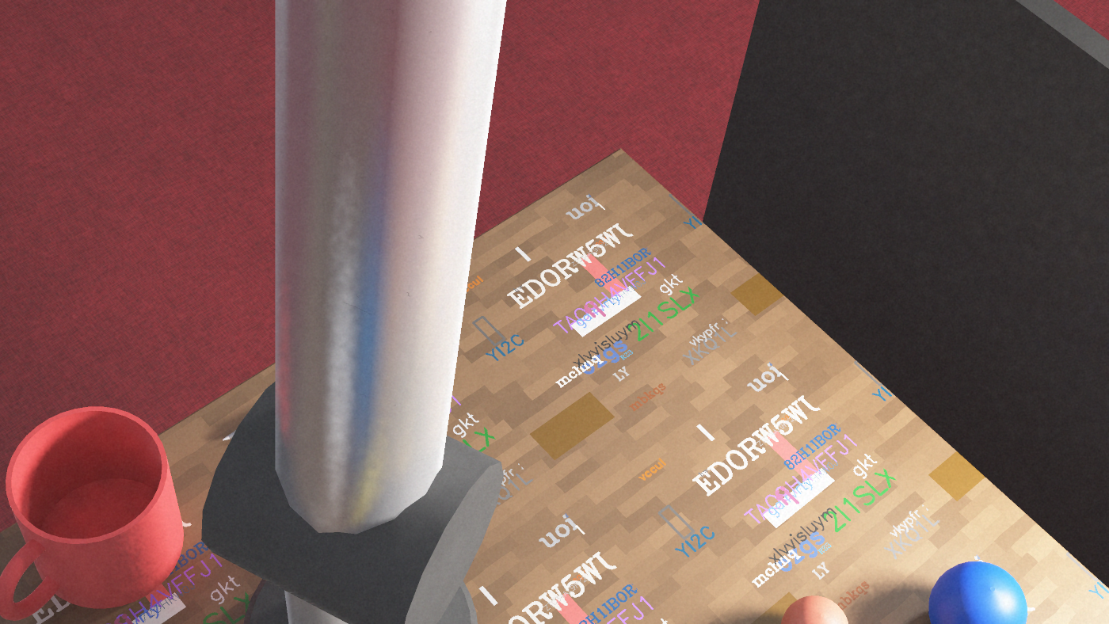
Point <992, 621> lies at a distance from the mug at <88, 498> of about 54.1cm.
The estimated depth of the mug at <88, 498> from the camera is 94.5cm.
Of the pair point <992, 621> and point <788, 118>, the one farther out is point <788, 118>.
